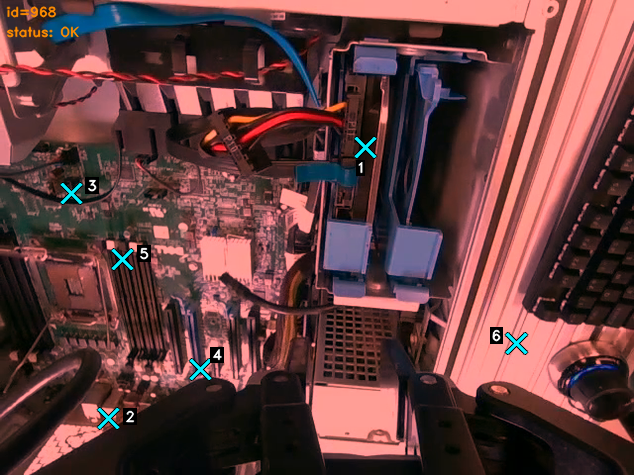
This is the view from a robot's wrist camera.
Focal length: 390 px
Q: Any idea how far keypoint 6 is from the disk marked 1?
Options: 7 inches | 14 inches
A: 14 inches
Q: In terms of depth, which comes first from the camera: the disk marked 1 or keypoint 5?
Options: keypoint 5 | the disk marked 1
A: the disk marked 1
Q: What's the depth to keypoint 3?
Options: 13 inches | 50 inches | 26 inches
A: 13 inches
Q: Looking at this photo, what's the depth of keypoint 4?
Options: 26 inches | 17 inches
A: 17 inches
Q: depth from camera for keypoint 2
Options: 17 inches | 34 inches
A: 17 inches
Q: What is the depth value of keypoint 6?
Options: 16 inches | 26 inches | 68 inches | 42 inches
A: 16 inches
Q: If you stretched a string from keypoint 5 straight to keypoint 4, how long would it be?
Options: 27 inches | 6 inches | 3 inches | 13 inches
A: 6 inches
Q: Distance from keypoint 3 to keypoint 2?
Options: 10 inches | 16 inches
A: 10 inches
